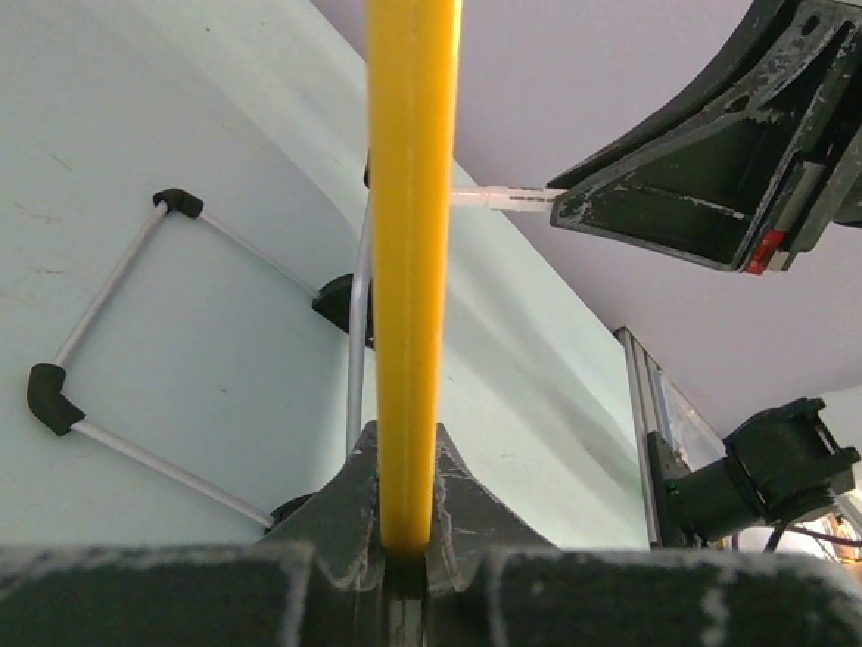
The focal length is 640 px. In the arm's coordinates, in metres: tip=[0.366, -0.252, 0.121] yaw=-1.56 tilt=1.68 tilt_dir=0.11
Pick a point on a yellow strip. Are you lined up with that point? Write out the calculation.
Yellow strip: at (414, 261)
Going straight down, the gripper lands at: (164, 616)
Error right in the picture ≈ -0.053 m, ignoring height (the point only appears right of the landing spot because of the viewpoint)
Error up in the picture ≈ -0.047 m, ignoring height (the point only appears above the landing spot because of the viewpoint)
Picture right, in the arm's axes = (cos(yaw), sin(yaw)) = (cos(-1.56), sin(-1.56)) = (0.011, -1.000)
Picture up, in the arm's axes = (-sin(yaw), cos(yaw)) = (1.000, 0.011)
Move = error right × picture right + error up × picture up = -0.053 × (0.011, -1.000) + (-0.047) × (1.000, 0.011) = (-0.048, 0.052) m
New position = tip + move = (0.366, -0.252) + (-0.048, 0.052) = (0.318, -0.200) m
Length of the move = √((-0.048)² + 0.052²) = 0.071 m
Lined up (within 0.02 m)? 0.071 ≥ 0.02, so no
